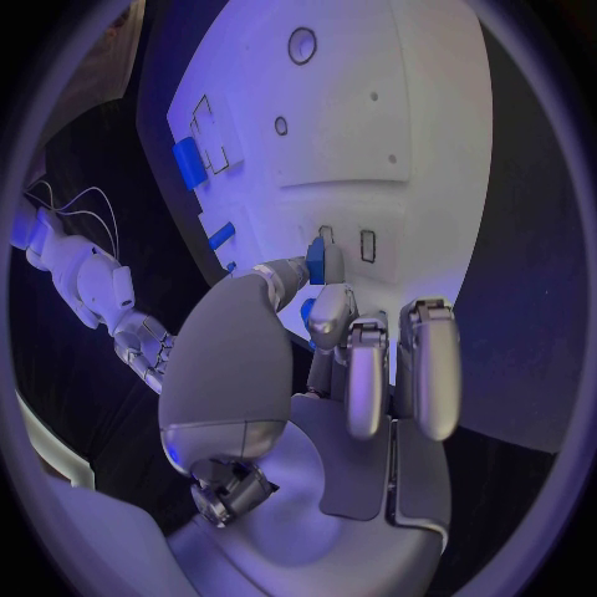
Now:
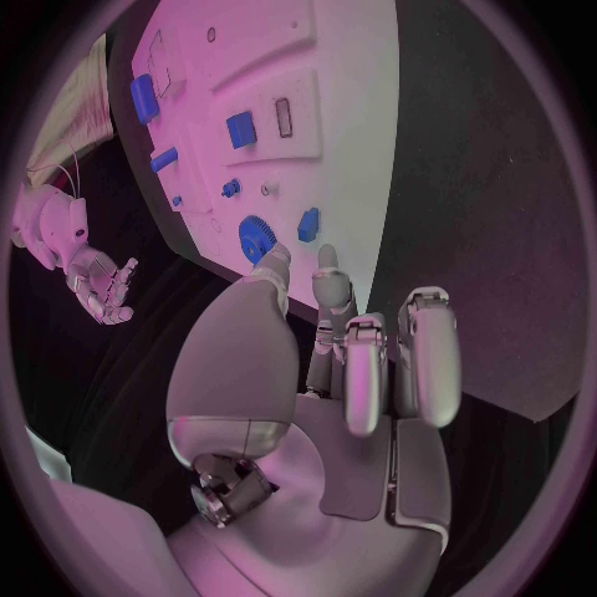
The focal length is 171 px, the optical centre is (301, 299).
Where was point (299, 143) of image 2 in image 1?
[379, 269]
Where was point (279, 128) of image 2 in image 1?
[361, 252]
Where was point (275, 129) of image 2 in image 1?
[357, 252]
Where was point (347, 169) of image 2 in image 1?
[418, 296]
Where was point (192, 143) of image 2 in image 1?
[252, 224]
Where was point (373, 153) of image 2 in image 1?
[442, 289]
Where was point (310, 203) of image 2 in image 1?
[379, 309]
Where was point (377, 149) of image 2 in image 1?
[446, 287]
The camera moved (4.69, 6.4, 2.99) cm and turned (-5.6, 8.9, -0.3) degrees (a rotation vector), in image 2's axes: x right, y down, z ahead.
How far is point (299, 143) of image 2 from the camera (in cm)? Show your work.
Same point in image 1: (379, 269)
Lens distortion: too large to triangulate
Depth by eye ≈ 11.1 cm
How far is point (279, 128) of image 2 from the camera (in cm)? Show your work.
Same point in image 1: (361, 252)
Lens distortion: too large to triangulate
Depth by eye ≈ 10.9 cm
